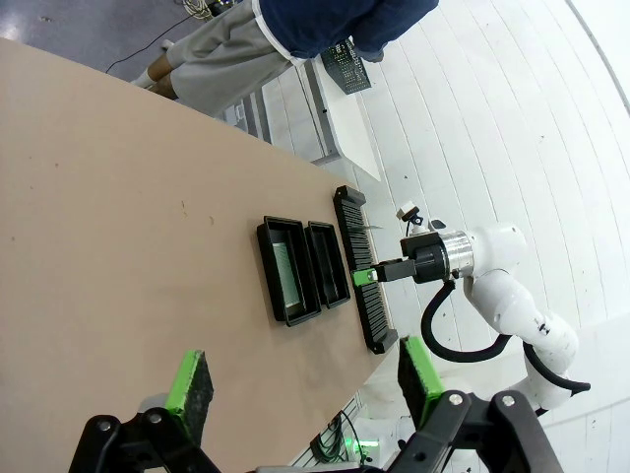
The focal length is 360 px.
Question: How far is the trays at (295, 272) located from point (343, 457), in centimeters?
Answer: ~63.6 cm

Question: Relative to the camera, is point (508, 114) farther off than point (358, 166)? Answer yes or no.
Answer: yes

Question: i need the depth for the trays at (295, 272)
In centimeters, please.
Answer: ~68.0 cm

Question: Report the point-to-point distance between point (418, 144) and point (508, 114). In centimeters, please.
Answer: ~59.7 cm

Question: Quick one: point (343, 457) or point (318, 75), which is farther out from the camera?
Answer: point (318, 75)

